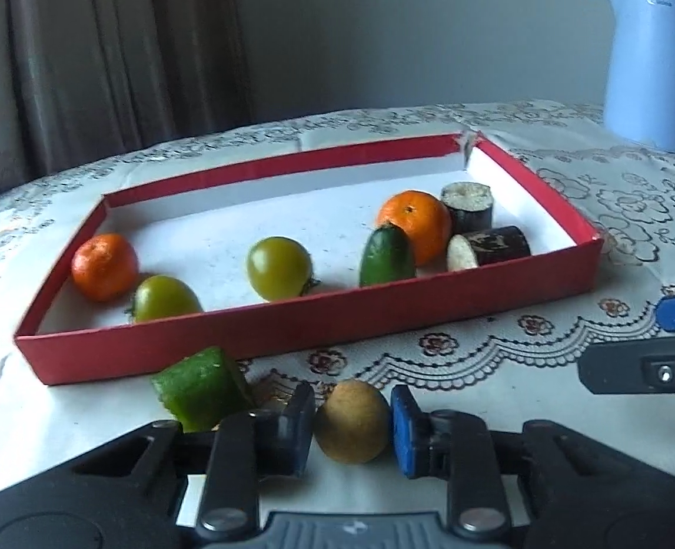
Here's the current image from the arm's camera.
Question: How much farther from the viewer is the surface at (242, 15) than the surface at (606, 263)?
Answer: 87.2 cm

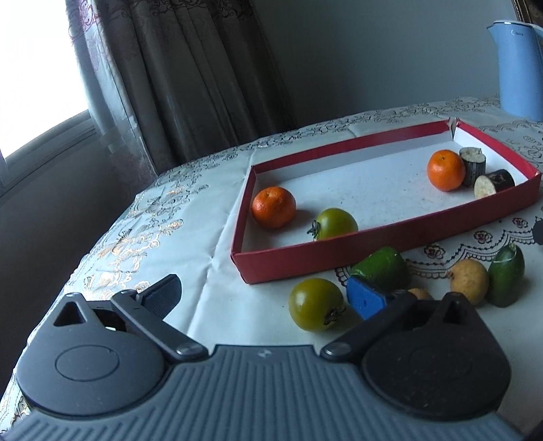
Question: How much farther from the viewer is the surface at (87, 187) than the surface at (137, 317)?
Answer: 57.8 cm

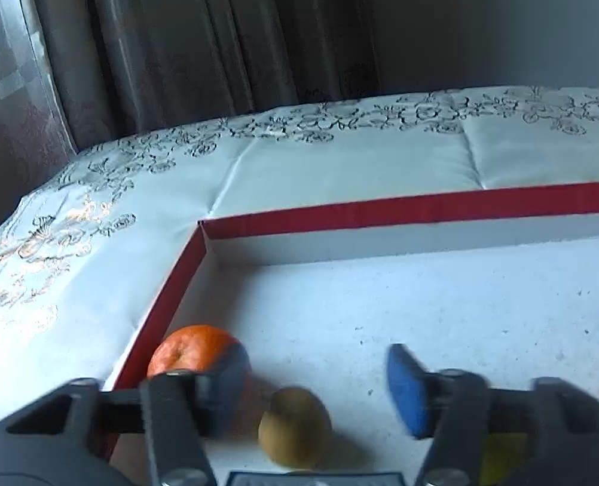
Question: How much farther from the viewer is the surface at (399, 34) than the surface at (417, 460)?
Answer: 91.5 cm

